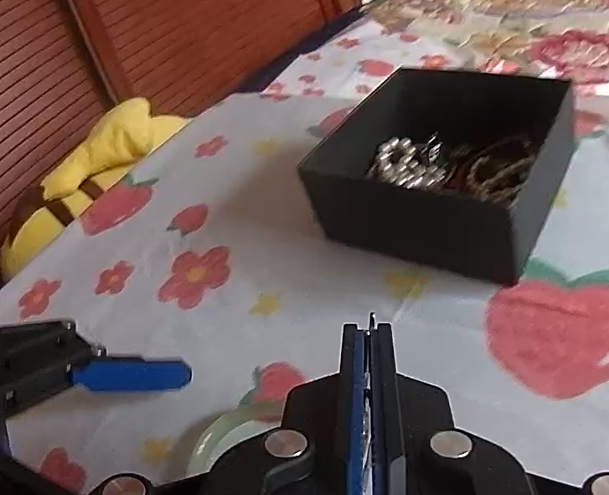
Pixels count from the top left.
From where this photo was taken, how far away is pixel column 120, row 428 (cm)? Digits only.
26.3
I want to know how far pixel column 183, row 435 is from the camera. [cm] Digits only.
24.9
Pixel column 274, row 121 vs pixel column 479, row 184, which is nearer the lens?
pixel column 479, row 184
Which of these two is further from the camera: pixel column 489, row 291, pixel column 80, row 74?
pixel column 80, row 74
Tell me if pixel column 51, row 466 is beyond 18 cm from the camera. Answer yes or no.
yes
